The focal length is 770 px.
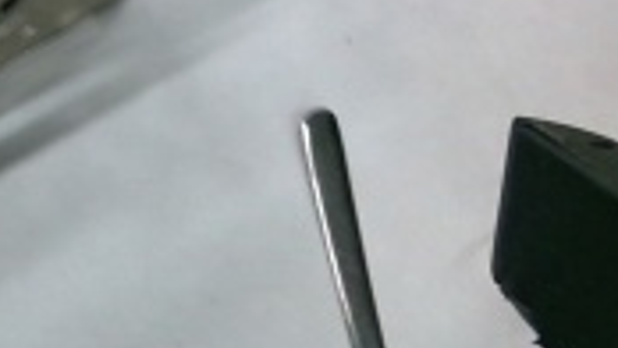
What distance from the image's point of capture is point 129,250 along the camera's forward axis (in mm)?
189

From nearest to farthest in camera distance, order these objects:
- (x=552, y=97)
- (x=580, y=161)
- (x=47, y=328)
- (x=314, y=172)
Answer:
(x=580, y=161) → (x=47, y=328) → (x=314, y=172) → (x=552, y=97)

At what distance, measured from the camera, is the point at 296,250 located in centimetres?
20.0

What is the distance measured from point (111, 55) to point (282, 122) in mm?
49

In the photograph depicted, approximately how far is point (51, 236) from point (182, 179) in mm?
36

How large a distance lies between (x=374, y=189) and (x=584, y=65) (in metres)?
0.075

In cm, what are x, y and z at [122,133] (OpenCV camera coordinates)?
(-4.9, -1.0, 19.6)

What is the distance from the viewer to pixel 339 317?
0.649ft

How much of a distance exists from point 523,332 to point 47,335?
0.386ft

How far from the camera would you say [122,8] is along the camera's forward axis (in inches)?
8.06

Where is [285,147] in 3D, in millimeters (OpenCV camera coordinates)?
(-7, -7, 206)

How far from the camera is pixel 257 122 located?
20.6 centimetres

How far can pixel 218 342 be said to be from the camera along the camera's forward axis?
189mm

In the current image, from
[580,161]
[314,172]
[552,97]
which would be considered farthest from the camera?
[552,97]

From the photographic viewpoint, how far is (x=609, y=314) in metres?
0.091

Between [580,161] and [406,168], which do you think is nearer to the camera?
[580,161]

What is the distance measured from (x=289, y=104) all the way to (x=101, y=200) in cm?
5.7

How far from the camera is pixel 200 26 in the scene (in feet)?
0.687

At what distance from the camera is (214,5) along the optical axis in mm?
212

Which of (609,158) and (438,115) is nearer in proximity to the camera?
(609,158)

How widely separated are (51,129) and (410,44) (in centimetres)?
10.2

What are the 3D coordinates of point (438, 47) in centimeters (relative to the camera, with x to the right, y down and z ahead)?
(3.5, -3.6, 22.5)
